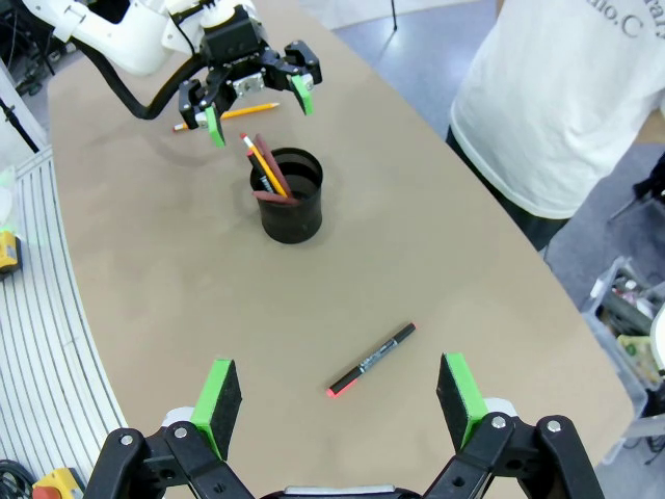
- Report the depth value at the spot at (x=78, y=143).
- about 556 mm
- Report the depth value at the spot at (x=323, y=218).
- about 508 mm
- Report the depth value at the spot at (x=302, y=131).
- about 567 mm
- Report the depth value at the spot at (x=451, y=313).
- about 462 mm
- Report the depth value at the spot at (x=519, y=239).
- about 507 mm
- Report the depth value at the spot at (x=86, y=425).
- about 500 mm
